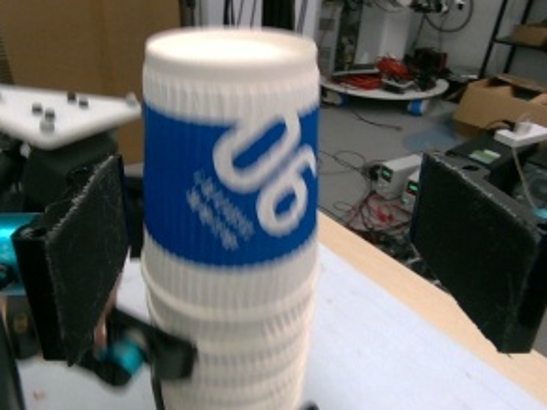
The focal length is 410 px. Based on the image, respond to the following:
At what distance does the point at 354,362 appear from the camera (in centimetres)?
40.1

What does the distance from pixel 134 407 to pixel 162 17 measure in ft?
5.60

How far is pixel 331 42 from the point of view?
293.4 centimetres

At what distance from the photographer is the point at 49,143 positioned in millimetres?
165

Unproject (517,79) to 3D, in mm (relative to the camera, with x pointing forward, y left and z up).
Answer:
(2639, -1500, 773)

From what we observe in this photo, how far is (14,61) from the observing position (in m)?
1.54

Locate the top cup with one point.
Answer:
(232, 138)

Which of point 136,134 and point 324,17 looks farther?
point 324,17

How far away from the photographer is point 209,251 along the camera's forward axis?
0.490ft

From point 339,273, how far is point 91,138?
37.4 cm

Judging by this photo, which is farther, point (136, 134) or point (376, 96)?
point (376, 96)

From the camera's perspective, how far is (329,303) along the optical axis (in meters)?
0.46

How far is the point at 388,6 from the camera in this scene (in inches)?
107.23

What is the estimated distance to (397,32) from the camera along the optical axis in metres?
2.97

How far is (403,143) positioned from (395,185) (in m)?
0.70

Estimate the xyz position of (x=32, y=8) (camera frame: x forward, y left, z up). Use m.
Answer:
(1.480, 0.922, 0.755)

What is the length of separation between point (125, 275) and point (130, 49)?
150.3 cm

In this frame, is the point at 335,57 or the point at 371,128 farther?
the point at 335,57
